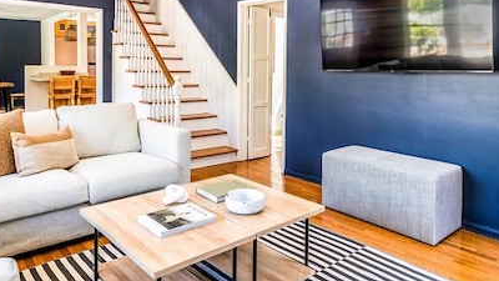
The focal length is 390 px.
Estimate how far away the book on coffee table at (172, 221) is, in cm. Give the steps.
Edges: (137, 220), (215, 215)
True size ≈ 37.2 cm
Apparent size = √((215 − 137)² + (220 − 215)²) = 78 px
Depth = focal length × true size / apparent size = 390 × 37.2 / 78 = 186.0 cm
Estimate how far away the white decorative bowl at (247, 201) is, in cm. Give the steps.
Edges: (224, 201), (265, 201)
True size ≈ 21.5 cm
Apparent size = 265 − 224 = 41 px
Depth = focal length × true size / apparent size = 390 × 21.5 / 41 = 204.5 cm
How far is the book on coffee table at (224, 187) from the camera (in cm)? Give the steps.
Edges: (202, 196), (248, 185)
True size ≈ 28.0 cm
Apparent size = √((248 − 202)² + (196 − 185)²) = 47 px
Depth = focal length × true size / apparent size = 390 × 28.0 / 47 = 232.3 cm
